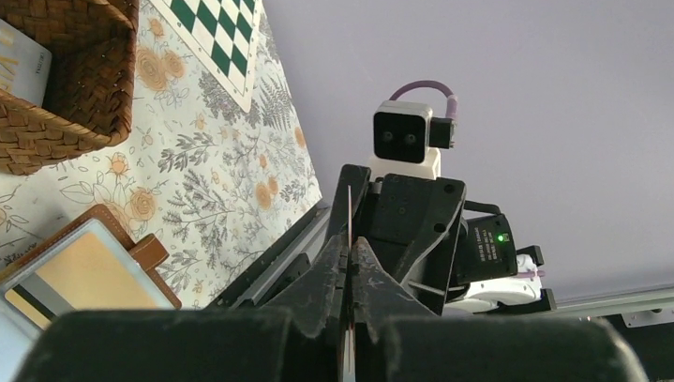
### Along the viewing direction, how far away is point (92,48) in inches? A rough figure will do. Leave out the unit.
11

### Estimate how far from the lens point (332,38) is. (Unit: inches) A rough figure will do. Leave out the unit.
29

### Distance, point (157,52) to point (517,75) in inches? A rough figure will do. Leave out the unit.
22

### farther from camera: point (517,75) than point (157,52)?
Yes.

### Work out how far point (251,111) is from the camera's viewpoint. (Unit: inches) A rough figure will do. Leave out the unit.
23

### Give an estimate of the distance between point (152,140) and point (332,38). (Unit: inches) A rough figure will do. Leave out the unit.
18

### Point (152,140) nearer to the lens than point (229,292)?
Yes.

